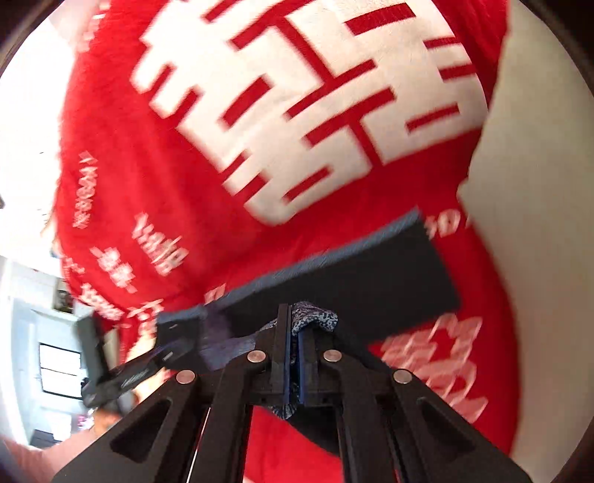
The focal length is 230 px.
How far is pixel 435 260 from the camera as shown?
22.4 centimetres

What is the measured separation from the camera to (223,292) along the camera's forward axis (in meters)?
0.49

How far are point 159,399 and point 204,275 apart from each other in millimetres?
489

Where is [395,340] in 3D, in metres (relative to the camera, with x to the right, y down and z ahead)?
(0.119, 0.100, 0.224)

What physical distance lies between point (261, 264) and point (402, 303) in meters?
0.26

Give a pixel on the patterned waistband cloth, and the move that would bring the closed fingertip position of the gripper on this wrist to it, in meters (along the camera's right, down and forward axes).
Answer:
[316,317], offset (0.010, -0.006, -0.029)

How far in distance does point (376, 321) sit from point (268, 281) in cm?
19.9

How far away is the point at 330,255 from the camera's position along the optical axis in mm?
321

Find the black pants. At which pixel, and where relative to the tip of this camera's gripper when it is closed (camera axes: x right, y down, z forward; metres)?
[371, 275], offset (0.100, -0.007, 0.142)

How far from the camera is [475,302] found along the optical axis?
17.9cm

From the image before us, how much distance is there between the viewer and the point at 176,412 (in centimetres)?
5.0

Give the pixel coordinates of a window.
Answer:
(59,368)

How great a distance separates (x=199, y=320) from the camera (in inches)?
19.58

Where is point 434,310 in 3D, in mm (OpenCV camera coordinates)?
(158, 64, 208)

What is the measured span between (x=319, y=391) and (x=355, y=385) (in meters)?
0.01

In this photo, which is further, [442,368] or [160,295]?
[160,295]

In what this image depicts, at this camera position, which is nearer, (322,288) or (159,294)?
(322,288)

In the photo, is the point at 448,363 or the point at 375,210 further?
the point at 375,210

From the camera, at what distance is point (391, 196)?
275 millimetres

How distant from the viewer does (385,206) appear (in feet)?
0.93
